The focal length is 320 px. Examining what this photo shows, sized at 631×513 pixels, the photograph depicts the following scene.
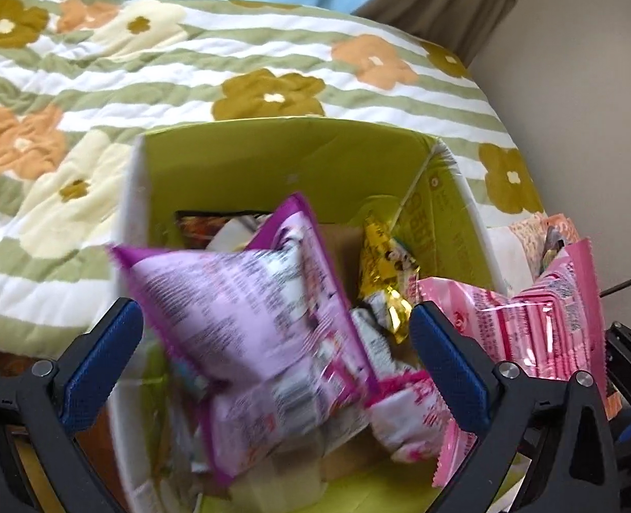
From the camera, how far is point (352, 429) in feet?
0.645

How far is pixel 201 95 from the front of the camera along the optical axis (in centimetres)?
58.3

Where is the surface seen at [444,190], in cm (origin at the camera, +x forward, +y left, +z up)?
(26.0, -11.5, 5.5)

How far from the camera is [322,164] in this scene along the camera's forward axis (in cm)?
26.0

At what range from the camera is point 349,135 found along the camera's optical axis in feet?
0.792

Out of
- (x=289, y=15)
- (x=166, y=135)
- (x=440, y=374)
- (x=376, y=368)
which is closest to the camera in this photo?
(x=440, y=374)

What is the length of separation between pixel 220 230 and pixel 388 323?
149 millimetres

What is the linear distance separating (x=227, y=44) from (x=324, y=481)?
907mm

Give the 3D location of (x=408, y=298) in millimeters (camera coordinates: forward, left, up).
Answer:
(260, -79, -37)

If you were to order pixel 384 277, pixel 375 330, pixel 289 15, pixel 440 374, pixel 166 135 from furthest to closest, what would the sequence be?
pixel 289 15
pixel 384 277
pixel 375 330
pixel 166 135
pixel 440 374

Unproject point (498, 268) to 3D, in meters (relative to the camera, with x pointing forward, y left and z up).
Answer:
(0.218, -0.143, -0.014)

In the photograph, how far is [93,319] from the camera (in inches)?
14.12

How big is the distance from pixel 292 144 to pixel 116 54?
698 mm

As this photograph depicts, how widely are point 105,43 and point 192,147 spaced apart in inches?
28.40

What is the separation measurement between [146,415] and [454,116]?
3.269ft

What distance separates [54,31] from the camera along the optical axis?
0.469 meters

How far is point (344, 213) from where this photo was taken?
31.8 cm

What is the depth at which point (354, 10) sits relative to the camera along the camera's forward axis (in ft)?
3.354

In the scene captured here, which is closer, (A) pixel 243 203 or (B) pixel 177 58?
(A) pixel 243 203

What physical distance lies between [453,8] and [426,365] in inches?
58.31

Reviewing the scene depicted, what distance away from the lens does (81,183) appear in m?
0.433

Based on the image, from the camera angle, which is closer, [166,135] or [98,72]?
[166,135]

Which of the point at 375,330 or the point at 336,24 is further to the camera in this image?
the point at 336,24
